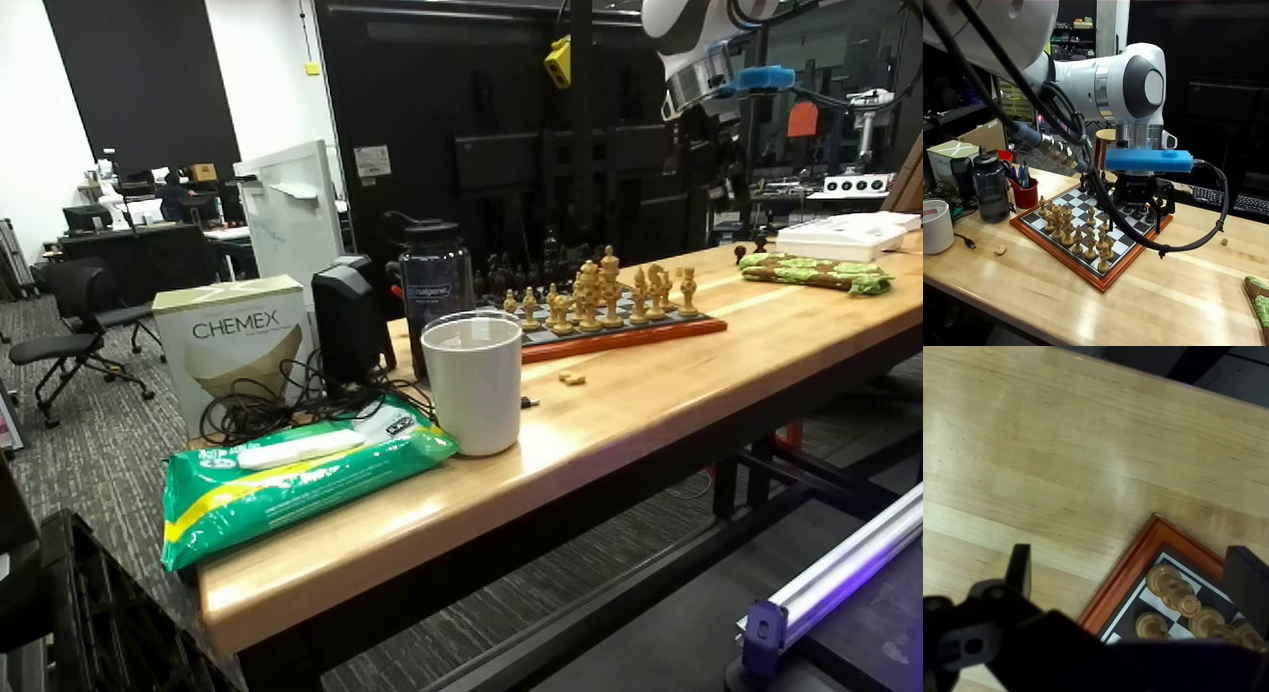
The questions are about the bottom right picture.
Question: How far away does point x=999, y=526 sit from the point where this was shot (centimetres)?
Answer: About 33.3 centimetres

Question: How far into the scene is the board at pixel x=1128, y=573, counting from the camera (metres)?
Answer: About 0.326 metres

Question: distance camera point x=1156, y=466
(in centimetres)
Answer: About 33.9 centimetres

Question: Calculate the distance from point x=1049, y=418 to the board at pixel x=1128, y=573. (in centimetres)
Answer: About 16.3 centimetres

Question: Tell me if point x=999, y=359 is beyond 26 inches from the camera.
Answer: No

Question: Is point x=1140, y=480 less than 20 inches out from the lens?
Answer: Yes

